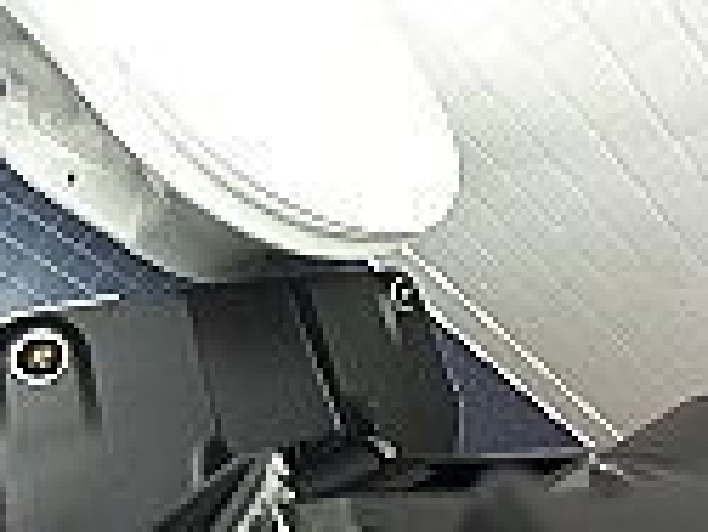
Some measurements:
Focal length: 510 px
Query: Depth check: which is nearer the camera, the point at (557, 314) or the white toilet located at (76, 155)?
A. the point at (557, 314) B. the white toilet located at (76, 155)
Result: B
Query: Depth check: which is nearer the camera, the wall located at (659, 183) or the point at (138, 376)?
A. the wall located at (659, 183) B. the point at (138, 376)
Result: B
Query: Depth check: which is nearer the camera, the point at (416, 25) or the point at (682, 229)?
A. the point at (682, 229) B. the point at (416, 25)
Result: B
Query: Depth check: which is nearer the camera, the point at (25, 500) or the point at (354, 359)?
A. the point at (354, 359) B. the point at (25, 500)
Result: B
